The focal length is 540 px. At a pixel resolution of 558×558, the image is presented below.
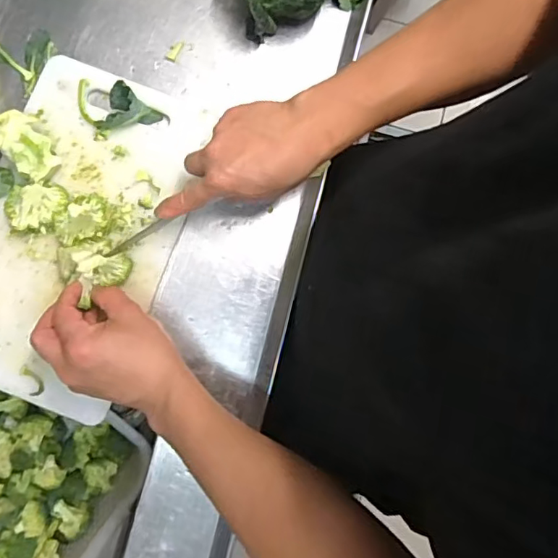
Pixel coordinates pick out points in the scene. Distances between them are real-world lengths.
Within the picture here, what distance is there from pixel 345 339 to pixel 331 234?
0.329 ft

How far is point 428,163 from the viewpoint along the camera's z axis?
1.068 feet

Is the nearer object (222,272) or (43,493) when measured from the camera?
(222,272)

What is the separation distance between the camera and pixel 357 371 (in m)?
0.34

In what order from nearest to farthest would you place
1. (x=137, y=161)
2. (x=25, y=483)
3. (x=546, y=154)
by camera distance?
(x=546, y=154)
(x=137, y=161)
(x=25, y=483)

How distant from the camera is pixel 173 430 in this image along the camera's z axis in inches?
17.78

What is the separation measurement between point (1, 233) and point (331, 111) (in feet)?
1.14

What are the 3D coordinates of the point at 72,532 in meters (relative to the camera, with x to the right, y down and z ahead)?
(-0.288, 0.338, 0.798)

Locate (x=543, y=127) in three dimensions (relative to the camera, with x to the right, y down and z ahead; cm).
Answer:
(11.2, -6.7, 23.2)

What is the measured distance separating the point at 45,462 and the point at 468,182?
755 mm

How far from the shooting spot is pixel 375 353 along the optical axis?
327mm

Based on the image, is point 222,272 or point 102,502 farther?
point 102,502

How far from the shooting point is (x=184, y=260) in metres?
0.55

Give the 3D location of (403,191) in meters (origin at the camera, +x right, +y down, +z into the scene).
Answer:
(0.077, -0.058, 0.343)

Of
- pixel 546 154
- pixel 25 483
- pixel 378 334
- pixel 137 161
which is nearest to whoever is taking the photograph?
pixel 546 154

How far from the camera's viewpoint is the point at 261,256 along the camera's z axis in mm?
559

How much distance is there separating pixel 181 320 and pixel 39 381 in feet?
0.47

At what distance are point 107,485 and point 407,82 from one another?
0.72 metres

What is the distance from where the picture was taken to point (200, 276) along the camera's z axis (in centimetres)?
55.2

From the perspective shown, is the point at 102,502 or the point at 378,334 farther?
the point at 102,502

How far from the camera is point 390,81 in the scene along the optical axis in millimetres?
398

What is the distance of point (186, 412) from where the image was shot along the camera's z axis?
1.448 feet

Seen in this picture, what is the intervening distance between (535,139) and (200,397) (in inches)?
12.39
